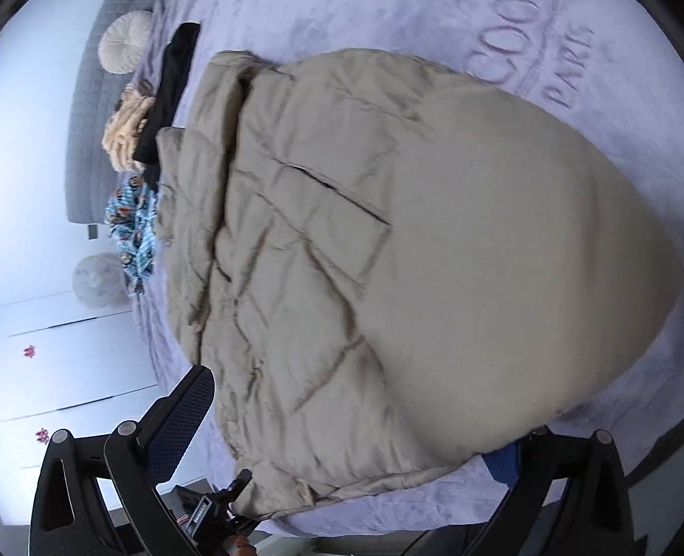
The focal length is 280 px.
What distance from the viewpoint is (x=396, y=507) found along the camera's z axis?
0.477ft

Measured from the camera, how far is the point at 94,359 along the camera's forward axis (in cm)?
146.9

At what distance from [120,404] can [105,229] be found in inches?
52.65

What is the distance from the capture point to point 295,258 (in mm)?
167

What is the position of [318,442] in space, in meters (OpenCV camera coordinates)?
(-0.013, 0.100, 0.151)

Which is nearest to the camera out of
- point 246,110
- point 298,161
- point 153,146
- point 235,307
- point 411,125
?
point 411,125

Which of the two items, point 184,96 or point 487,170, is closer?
point 487,170

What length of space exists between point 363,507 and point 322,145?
26.0 centimetres

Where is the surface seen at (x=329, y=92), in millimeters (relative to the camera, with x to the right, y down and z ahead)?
(-6, -111, 142)

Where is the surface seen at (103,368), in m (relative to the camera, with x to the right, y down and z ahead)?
(-1.800, 0.666, 1.483)

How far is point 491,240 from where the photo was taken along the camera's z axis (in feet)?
0.277

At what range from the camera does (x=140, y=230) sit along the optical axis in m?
0.764

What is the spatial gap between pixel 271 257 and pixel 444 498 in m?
0.199

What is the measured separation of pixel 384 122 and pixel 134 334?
251.3 cm

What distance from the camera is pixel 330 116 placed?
0.144 meters

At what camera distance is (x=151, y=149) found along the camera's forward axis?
0.565 metres

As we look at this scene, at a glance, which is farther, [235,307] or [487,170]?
[235,307]

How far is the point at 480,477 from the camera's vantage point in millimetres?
108

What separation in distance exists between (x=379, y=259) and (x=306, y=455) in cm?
13.7

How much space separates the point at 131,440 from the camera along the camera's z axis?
0.051 meters

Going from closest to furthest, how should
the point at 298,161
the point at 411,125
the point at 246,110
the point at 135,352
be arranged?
1. the point at 411,125
2. the point at 298,161
3. the point at 246,110
4. the point at 135,352

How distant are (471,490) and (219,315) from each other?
32.8 centimetres

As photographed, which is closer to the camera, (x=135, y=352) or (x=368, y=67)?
(x=368, y=67)
